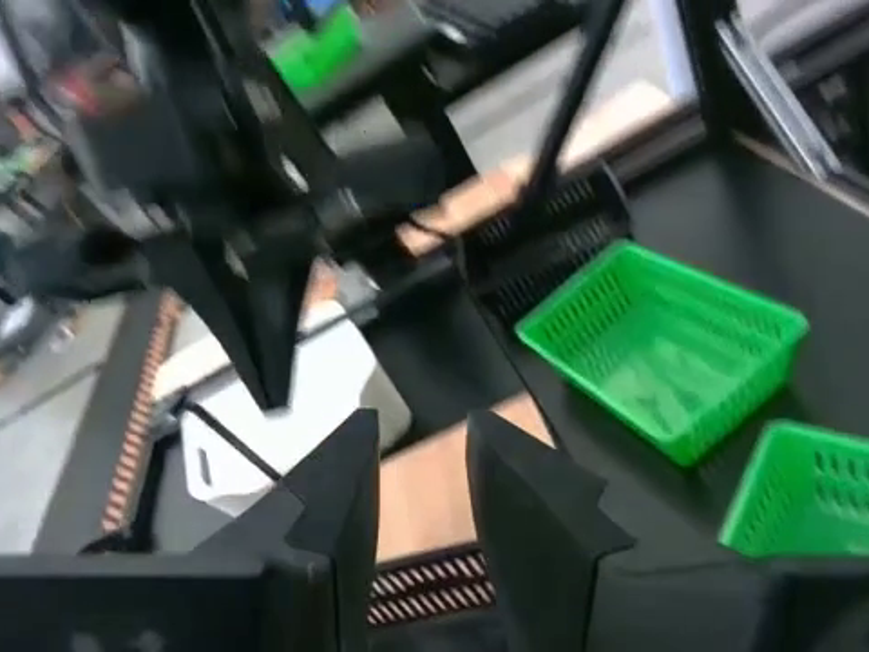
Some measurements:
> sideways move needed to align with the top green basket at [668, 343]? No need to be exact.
Taken left-right from the claw, the top green basket at [668, 343] is located 0.21 metres right.
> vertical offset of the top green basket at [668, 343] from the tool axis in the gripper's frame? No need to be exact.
For the arm to point straight at the top green basket at [668, 343], its up/down shift in the gripper's own frame is 0.10 metres down.
